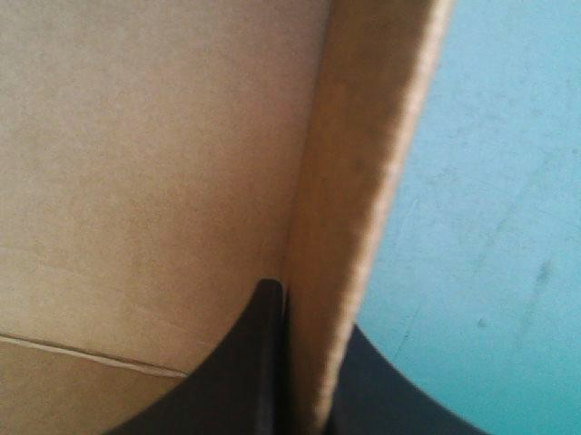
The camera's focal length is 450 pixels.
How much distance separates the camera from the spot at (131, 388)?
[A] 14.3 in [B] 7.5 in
[B]
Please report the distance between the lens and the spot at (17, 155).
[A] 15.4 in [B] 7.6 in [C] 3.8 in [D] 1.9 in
[B]
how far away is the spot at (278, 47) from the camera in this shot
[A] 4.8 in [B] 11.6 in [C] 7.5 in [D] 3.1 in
[C]
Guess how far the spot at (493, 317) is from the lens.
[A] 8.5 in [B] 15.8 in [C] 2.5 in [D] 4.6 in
[A]
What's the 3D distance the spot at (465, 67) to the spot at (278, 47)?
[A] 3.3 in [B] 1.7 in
[A]
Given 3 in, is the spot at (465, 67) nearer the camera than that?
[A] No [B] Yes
[A]
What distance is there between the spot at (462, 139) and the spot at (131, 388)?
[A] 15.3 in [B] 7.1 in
[B]
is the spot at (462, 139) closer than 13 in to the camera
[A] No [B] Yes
[B]
